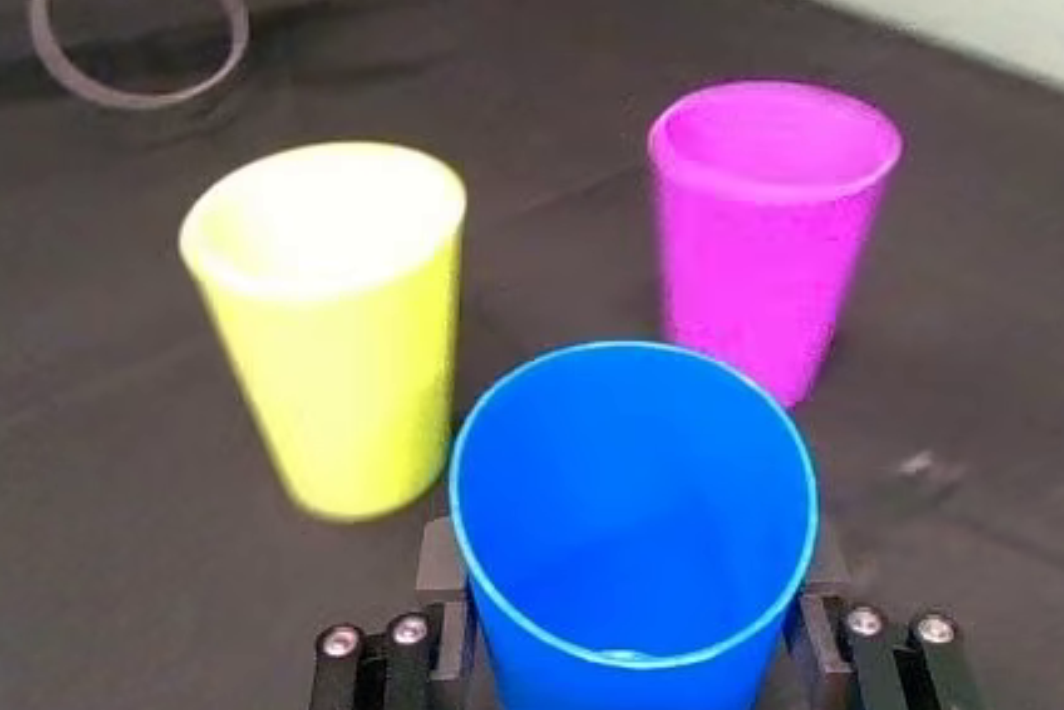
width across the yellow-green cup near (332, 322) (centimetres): 5.9
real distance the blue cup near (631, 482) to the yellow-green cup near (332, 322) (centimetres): 7.2
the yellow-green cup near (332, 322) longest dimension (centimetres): 9.5
